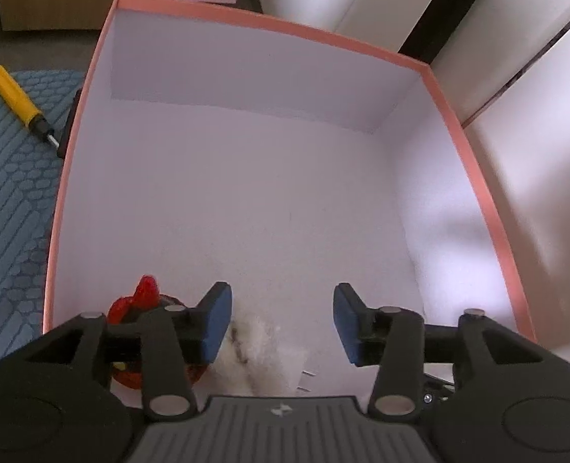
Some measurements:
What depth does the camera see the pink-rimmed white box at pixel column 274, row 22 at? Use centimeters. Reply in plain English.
The photo places the pink-rimmed white box at pixel column 274, row 22 at a depth of 27.9 cm.
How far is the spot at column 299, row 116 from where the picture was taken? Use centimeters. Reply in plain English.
As far as I can tell, the spot at column 299, row 116 is 37.9 cm from the camera.
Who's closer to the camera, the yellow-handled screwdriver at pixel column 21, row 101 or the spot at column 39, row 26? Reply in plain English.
Comparing how far the yellow-handled screwdriver at pixel column 21, row 101 and the spot at column 39, row 26 are from the camera, the nearer is the yellow-handled screwdriver at pixel column 21, row 101.
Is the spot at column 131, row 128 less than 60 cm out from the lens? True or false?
true
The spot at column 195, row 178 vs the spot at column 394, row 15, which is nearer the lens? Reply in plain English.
The spot at column 195, row 178 and the spot at column 394, row 15 differ in depth, and the closer of them is the spot at column 195, row 178.
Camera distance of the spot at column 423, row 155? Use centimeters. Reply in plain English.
The distance between the lens and the spot at column 423, row 155 is 34.7 cm.
